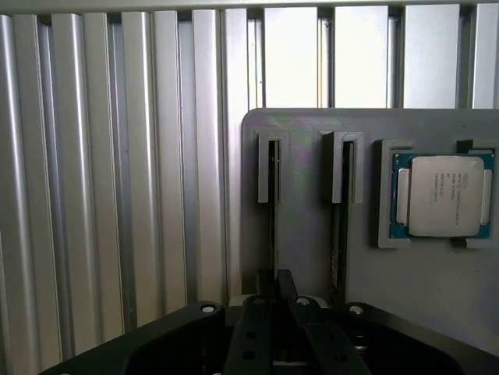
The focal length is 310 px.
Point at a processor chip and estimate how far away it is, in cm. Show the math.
Pixel: (446, 183)
Edge pixels: (444, 236), (447, 156)
Span in pixels = sqrt((447 - 444)^2 + (236 - 156)^2) = 80 px
Actual span: about 4.1 cm
Distance = focal length * actual span / span in pixels = 310 * 4.1 / 80 = 15.9 cm
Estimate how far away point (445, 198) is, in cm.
15.7
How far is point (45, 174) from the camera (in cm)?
18.1
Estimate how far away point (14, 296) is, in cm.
18.6
